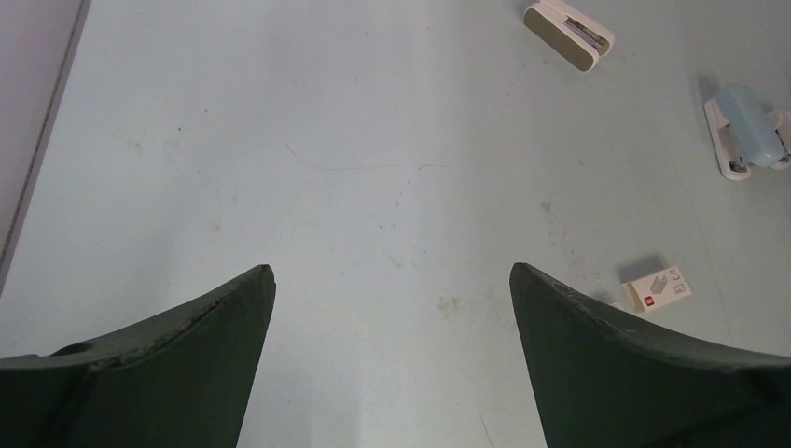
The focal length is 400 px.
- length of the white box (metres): 0.06
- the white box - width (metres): 0.03
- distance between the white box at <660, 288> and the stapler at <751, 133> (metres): 0.20
